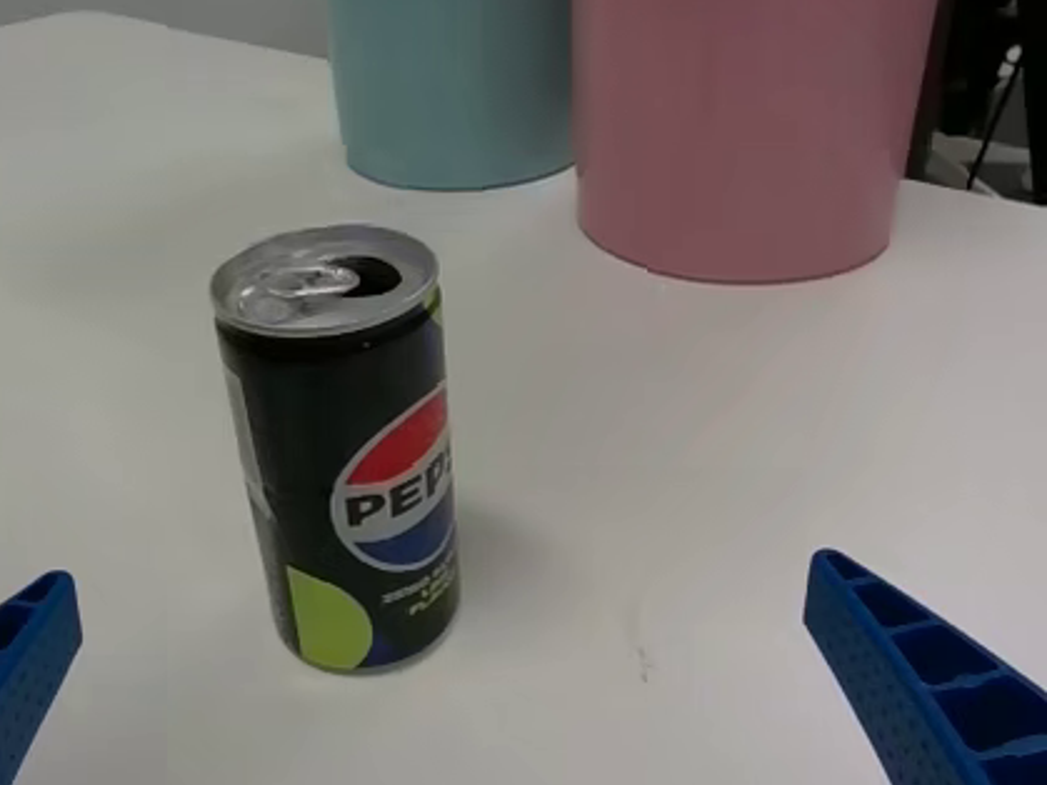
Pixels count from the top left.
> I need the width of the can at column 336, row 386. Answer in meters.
0.049
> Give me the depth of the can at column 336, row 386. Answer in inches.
8.3
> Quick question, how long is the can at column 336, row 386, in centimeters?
11.2
